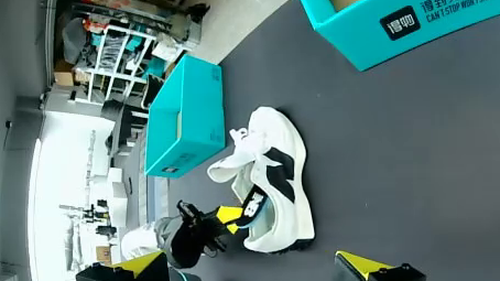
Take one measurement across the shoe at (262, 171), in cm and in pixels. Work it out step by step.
Physical span ≈ 25.5 cm
Opposite edges: (241, 129), (301, 247)
Span in pixels = √((301 - 241)² + (247 - 129)²) = 132 px
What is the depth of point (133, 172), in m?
1.709
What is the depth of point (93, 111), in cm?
397.1
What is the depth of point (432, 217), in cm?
24.3
